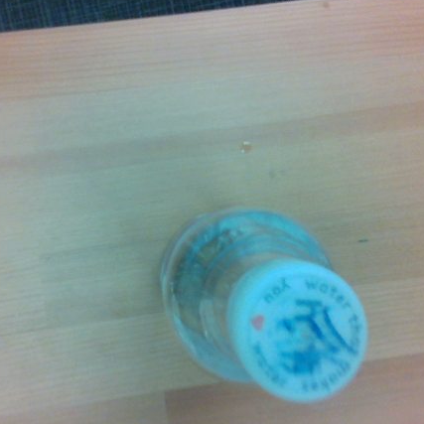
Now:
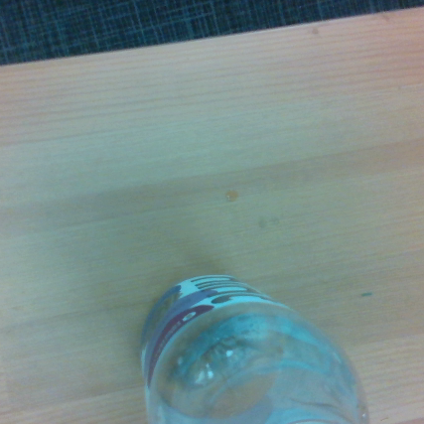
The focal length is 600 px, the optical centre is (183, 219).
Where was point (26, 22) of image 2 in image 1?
[66, 14]
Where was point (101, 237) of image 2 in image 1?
[130, 180]
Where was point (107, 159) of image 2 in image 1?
[138, 112]
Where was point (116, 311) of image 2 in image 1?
[141, 245]
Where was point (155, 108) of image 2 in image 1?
[181, 69]
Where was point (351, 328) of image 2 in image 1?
[348, 270]
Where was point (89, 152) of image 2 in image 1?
[122, 105]
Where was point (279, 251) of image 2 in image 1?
[286, 199]
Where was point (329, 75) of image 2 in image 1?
[336, 44]
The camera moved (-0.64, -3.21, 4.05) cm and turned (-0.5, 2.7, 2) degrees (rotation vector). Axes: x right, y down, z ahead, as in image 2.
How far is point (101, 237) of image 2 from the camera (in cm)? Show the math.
Match in image 1: (130, 180)
Lens distortion: small
With the camera's turn undone = (130, 180) rotated by (0.5, -2.7, -2) degrees = (100, 177)
Parallax in y = 177 - 237 = -60 px
Pixels from centre = 177 - 219 = -42 px
Depth = (focal length * move down - pixels from centre * move ahead) / parallax = (600 * (-3.21) - (-42) * 4.05) / (-60) = (-1926 - (-170.1)) / (-60) = -1755.9 / (-60) = 29.3 cm
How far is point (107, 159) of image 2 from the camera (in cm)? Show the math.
Match in image 1: (138, 112)
Lens distortion: small
With the camera's turn undone = (138, 112) rotated by (0.5, -2.7, -2) degrees = (106, 108)
Parallax in y = 108 - 159 = -51 px
Pixels from centre = 108 - 219 = -111 px
Depth = (focal length * move down - pixels from centre * move ahead) / parallax = (600 * (-3.21) - (-111) * 4.05) / (-51) = (-1926 - (-449.55)) / (-51) = -1476.45 / (-51) = 28.9 cm
